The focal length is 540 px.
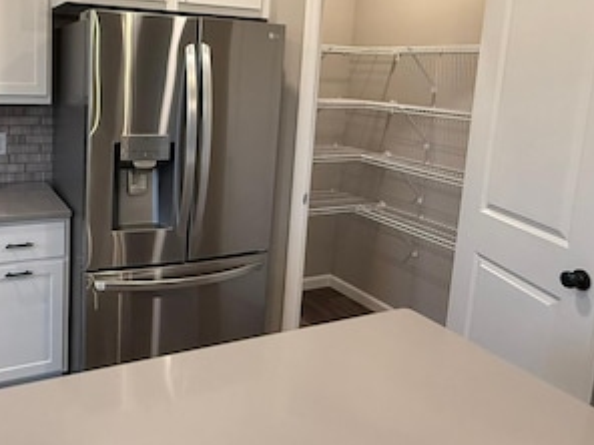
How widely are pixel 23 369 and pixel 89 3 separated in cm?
157

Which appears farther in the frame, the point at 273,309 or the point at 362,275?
the point at 362,275

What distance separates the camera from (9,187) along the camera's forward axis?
2.42 meters

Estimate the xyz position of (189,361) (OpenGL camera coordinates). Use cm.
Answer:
(-22, -27, -111)

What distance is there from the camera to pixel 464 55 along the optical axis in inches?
121

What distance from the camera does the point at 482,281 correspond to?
2304 millimetres

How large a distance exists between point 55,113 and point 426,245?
7.29 ft

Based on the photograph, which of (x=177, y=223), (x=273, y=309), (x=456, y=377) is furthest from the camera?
(x=273, y=309)

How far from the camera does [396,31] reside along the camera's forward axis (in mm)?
3457

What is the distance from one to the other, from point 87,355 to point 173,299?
415 millimetres

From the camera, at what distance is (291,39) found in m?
2.50

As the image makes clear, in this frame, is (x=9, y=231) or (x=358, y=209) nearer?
(x=9, y=231)

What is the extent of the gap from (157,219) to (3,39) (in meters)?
1.05

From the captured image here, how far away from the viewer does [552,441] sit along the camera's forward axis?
1.06 meters

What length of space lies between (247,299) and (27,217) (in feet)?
3.44

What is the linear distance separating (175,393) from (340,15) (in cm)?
312

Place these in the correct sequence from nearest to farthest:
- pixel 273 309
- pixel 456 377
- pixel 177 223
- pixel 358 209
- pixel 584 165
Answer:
pixel 456 377 → pixel 584 165 → pixel 177 223 → pixel 273 309 → pixel 358 209

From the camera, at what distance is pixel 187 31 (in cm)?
200

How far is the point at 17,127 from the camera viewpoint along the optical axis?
2425 millimetres

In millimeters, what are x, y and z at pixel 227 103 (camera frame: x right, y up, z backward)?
(-290, 493, -2189)

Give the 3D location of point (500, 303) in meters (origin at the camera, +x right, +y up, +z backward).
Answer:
(0.68, -0.26, -2.22)

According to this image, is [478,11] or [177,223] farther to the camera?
[478,11]

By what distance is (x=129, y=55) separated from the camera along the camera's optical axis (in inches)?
75.0
